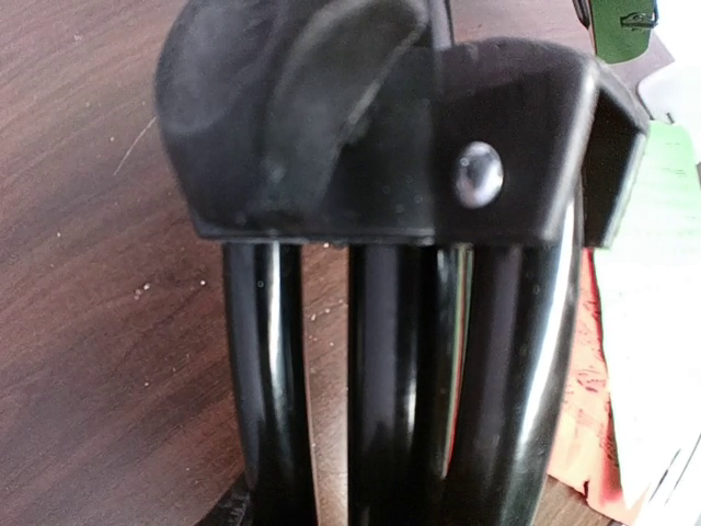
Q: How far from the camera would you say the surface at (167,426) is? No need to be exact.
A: 125 mm
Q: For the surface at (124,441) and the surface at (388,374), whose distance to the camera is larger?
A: the surface at (124,441)
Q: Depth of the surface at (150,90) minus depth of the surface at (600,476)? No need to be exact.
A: -25 mm
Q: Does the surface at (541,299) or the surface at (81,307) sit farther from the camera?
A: the surface at (81,307)
